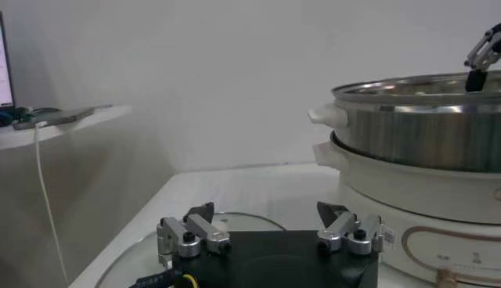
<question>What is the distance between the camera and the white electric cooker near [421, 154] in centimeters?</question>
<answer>25.3</answer>
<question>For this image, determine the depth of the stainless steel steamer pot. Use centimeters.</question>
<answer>24.1</answer>
